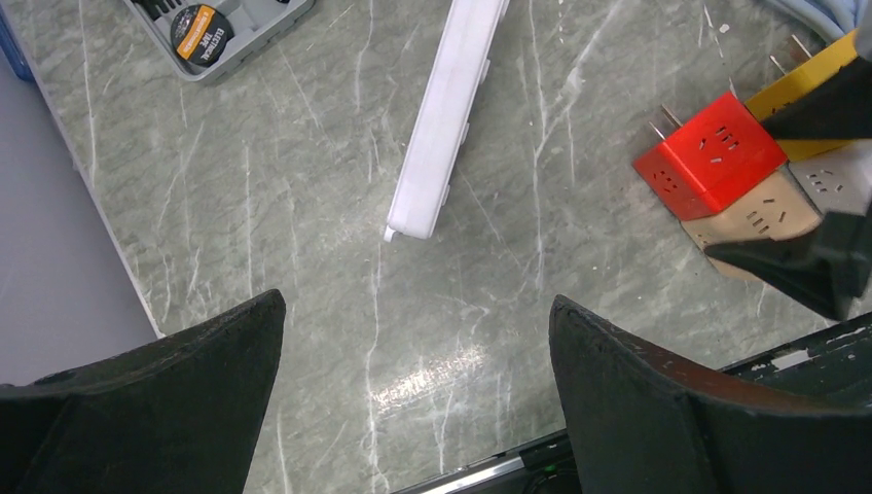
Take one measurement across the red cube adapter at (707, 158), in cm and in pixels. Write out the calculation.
Real size: about 5.9 cm
Edges: (683, 125), (737, 198)
Size in the image = sqrt((737 - 683)^2 + (198 - 125)^2) = 91 px
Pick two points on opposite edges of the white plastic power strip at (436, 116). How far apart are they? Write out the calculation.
Real size: about 3.1 cm
Edges: (419, 111), (468, 127)
Size in the image = sqrt((468 - 419)^2 + (127 - 111)^2) = 52 px
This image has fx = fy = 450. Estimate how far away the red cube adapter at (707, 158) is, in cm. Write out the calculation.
Depth = focal length * real size / size in the image = 450 * 5.9 / 91 = 29.2 cm
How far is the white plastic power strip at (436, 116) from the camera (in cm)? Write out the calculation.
Depth = focal length * real size / size in the image = 450 * 3.1 / 52 = 26.8 cm
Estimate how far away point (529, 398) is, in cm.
37.0
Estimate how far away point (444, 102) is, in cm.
27.1
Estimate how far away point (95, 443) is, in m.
0.07
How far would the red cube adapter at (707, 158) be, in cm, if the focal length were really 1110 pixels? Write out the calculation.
Depth = focal length * real size / size in the image = 1110 * 5.9 / 91 = 72.0 cm
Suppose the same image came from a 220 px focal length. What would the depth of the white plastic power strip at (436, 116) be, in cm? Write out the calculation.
Depth = focal length * real size / size in the image = 220 * 3.1 / 52 = 13.1 cm
